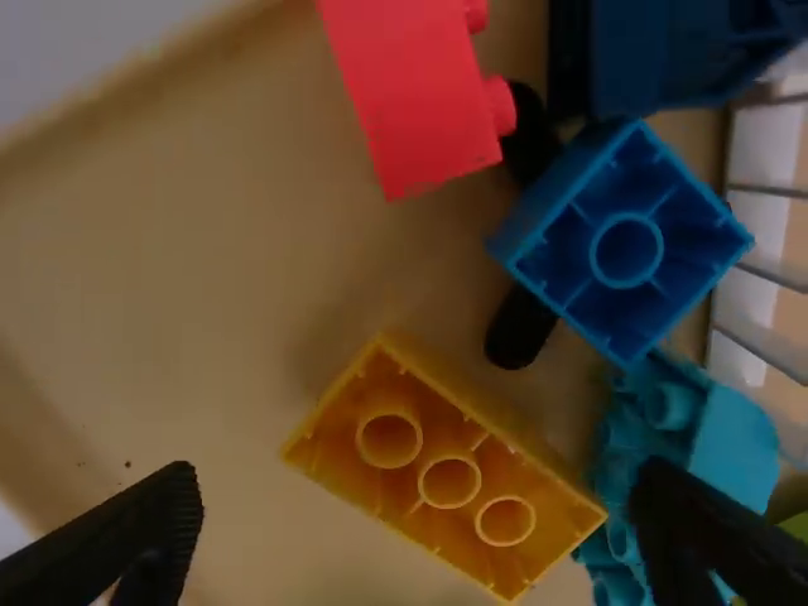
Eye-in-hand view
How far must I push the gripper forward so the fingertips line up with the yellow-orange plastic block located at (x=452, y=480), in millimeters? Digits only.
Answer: 14
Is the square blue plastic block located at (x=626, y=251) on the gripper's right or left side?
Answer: right
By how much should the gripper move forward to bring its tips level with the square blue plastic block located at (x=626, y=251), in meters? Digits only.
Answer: 0.020
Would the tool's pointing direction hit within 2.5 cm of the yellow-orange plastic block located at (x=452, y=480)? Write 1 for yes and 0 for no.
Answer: 1
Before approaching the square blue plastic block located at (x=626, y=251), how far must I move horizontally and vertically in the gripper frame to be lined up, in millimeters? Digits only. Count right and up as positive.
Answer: [40, 41]
